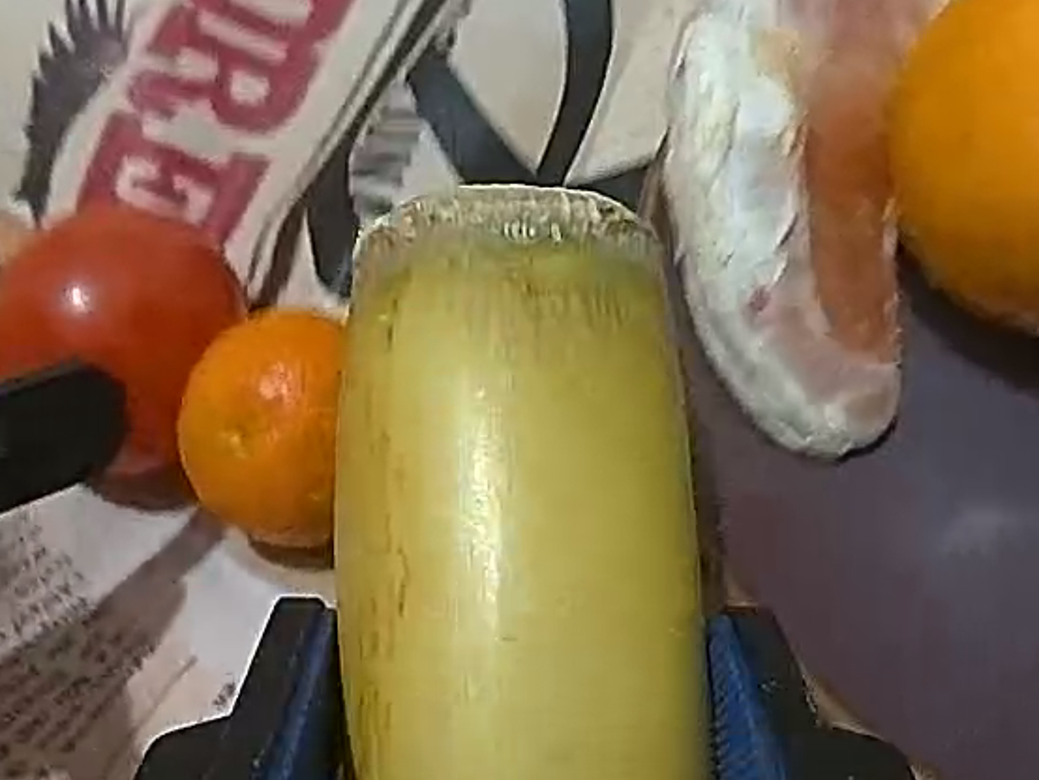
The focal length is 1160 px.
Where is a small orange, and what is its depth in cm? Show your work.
Position in the image: (261, 405)
Opposite edges: (252, 536), (264, 311)
Apparent size = √((264 - 252)² + (536 - 311)²) = 225 px
Actual size ≈ 3.5 cm
Distance = focal length · actual size / apparent size = 1160 · 3.5 / 225 = 18.0 cm
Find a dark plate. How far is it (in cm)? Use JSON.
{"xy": [979, 584], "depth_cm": 15.1}
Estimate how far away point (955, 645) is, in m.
0.145
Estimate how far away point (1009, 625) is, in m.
0.146
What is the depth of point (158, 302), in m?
0.184
